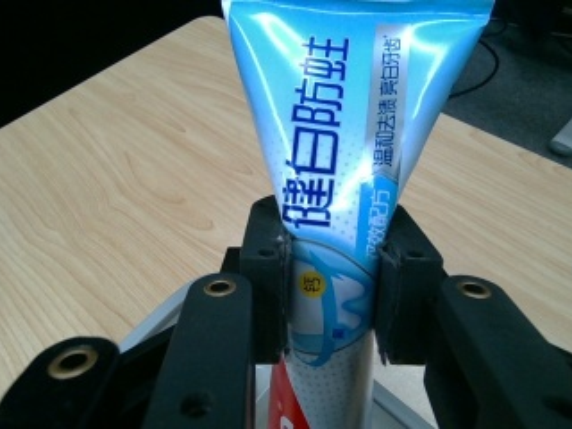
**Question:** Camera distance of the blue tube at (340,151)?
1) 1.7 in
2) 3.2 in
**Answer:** 2)

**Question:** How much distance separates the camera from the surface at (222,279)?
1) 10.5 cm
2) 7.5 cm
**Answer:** 2)

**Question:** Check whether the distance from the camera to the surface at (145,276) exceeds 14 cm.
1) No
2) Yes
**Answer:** 2)

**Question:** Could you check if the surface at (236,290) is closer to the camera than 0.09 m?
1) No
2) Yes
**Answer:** 2)

